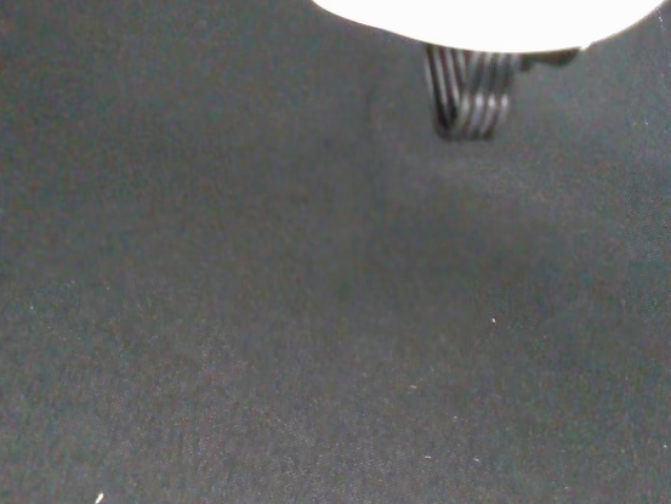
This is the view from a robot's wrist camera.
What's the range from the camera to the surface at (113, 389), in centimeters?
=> Roughly 20.8 cm
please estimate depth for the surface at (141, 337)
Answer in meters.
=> Roughly 0.208 m
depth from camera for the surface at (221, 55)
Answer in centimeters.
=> Roughly 21.1 cm
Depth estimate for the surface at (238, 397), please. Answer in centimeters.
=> Roughly 21.0 cm
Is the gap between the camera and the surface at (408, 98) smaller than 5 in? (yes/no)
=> No
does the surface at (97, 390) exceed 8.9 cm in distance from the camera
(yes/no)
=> Yes
